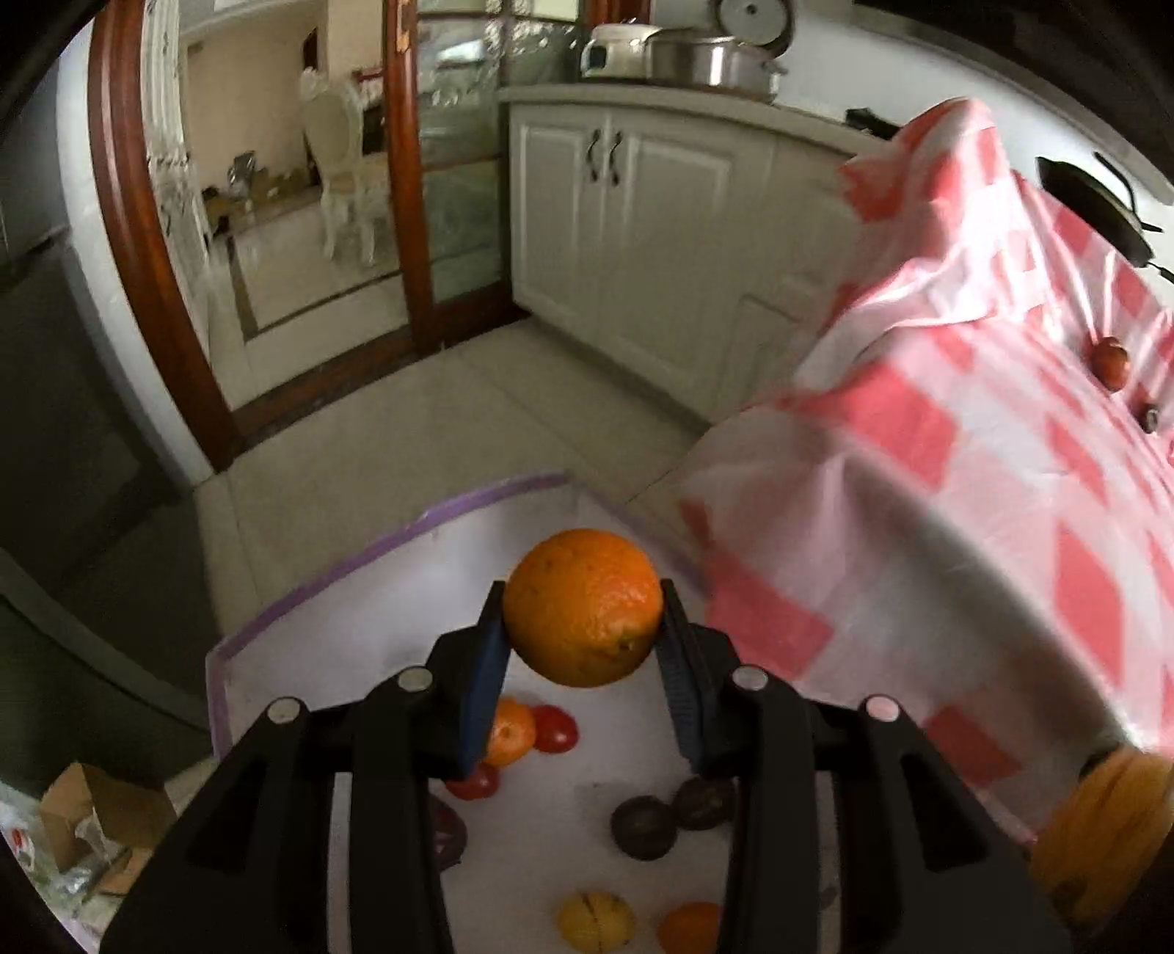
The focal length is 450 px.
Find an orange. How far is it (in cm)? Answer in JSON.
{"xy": [580, 607], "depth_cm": 9.8}
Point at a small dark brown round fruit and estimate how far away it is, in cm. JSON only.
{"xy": [642, 823], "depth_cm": 20.6}
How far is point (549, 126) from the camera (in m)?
0.857
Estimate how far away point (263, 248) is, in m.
1.922
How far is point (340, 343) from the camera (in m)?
1.396
